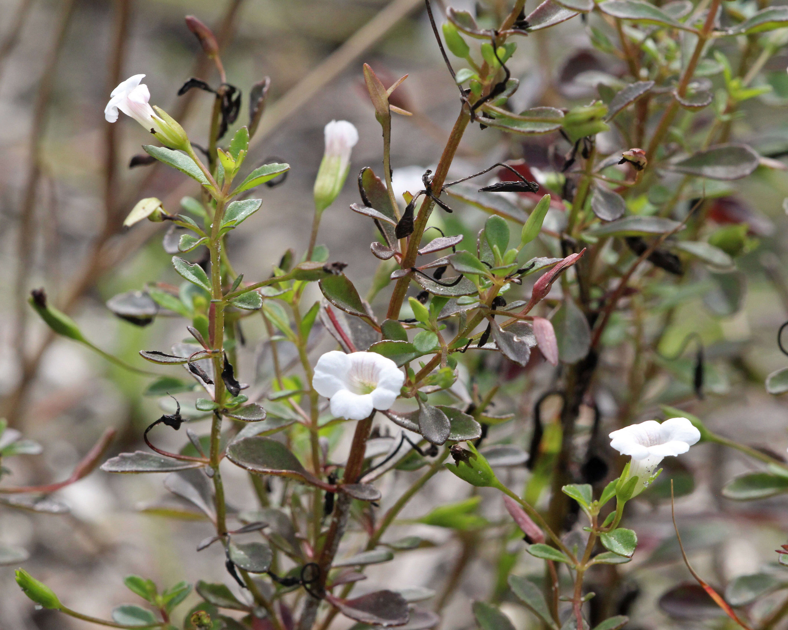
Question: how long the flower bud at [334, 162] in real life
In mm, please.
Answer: It comes to about 11 mm.

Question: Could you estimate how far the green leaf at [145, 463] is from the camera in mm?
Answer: It's 118 mm away.

